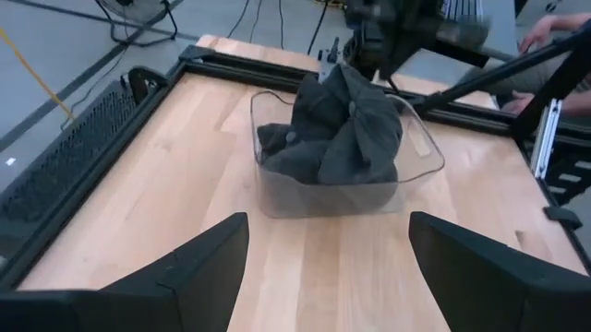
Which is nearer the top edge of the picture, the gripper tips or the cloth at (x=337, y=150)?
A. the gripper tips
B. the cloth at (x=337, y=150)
B
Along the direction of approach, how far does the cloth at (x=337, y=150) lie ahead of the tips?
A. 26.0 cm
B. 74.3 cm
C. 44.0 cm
A
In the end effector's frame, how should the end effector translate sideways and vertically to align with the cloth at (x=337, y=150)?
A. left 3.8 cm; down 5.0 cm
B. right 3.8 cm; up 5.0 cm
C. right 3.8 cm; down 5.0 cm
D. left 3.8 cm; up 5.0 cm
C
